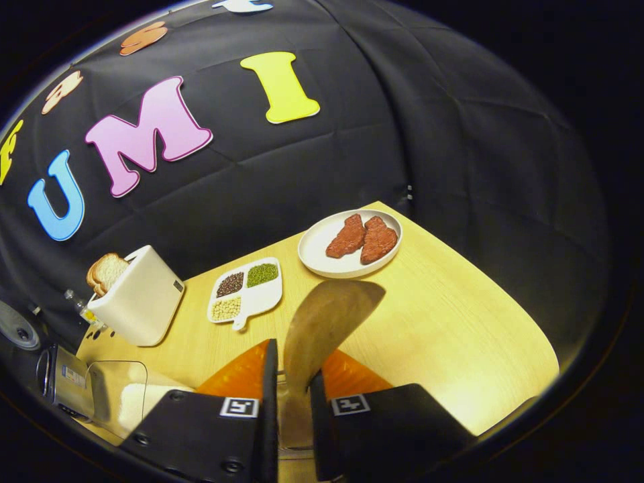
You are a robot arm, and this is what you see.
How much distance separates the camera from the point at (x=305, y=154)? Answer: 22.5 in
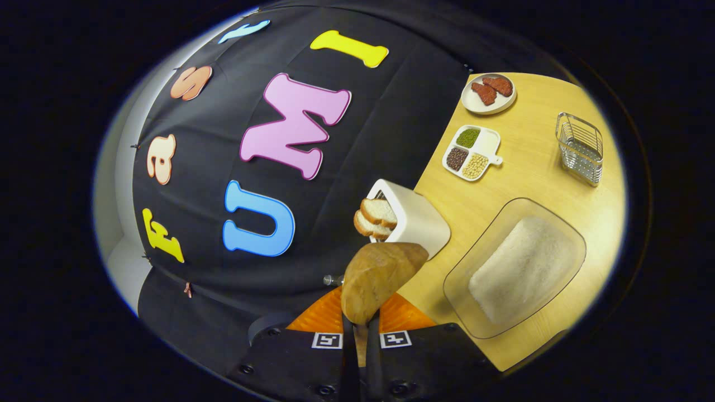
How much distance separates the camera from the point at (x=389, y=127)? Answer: 22.7 in
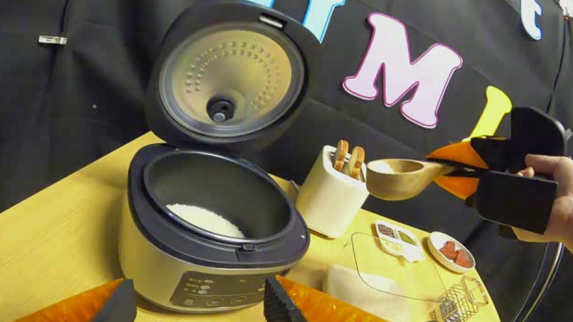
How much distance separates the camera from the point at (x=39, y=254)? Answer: 10.7 in
